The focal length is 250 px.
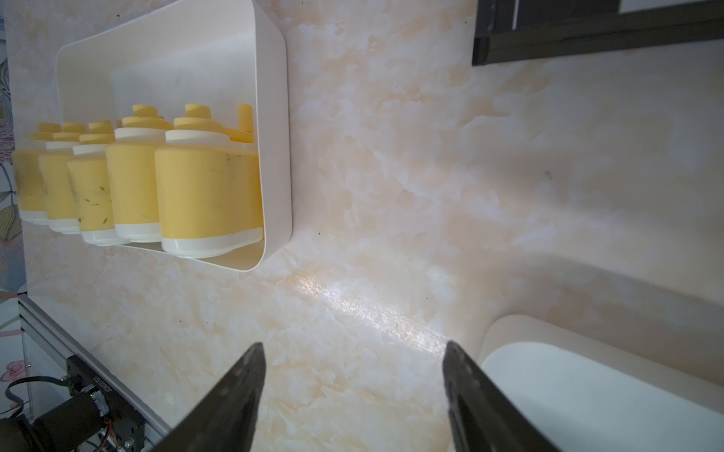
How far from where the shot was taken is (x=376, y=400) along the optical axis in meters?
0.21

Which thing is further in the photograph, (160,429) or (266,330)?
(160,429)

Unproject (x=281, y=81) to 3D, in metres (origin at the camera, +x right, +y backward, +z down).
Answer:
(-0.055, -0.193, -0.097)

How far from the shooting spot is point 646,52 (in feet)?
0.41

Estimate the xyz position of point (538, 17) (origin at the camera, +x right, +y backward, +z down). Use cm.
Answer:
(8.0, -10.9, -8.1)

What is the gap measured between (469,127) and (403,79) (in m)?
0.05

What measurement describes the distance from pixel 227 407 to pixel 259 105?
0.16m

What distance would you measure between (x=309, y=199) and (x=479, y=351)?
0.16 meters

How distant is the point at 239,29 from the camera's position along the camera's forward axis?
8.30 inches

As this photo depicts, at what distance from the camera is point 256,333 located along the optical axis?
9.92 inches

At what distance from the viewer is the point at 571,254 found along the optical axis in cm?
14.6

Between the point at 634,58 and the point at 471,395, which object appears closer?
the point at 471,395

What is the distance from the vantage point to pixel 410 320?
0.19m

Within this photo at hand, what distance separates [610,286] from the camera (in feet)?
0.46

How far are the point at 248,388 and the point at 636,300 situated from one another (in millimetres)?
196

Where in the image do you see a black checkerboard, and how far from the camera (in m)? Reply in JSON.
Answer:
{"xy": [588, 35], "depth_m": 0.117}

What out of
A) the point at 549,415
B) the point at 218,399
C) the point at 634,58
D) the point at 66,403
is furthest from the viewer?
the point at 66,403

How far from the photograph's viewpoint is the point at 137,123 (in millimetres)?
166
